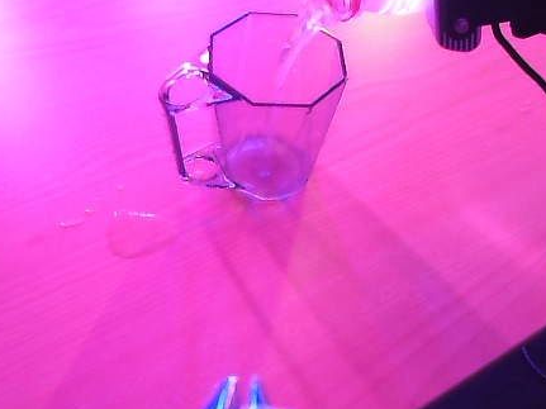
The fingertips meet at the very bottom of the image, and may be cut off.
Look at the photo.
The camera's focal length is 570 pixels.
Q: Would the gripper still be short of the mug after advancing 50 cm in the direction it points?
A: nope
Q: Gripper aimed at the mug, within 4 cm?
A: nope
